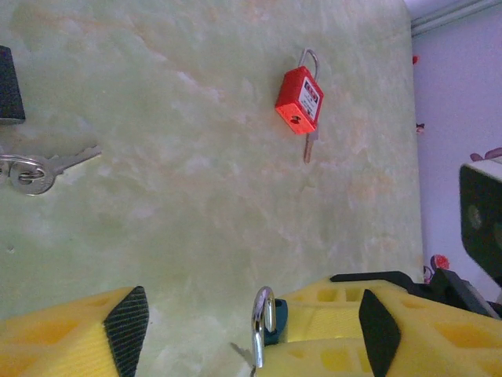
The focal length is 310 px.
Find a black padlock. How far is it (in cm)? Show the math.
Position in the image: (11, 102)
Endpoints: (12, 60), (12, 123)
Apparent size = 123 - 60 = 63 px
Real size ≈ 2.4 cm
Distance from the camera = focal length · real size / apparent size = 310 · 2.4 / 63 = 11.8 cm
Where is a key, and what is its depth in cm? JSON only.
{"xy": [30, 180], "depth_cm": 12.7}
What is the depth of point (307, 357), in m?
0.114
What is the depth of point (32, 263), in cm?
12.6
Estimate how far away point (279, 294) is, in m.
0.247
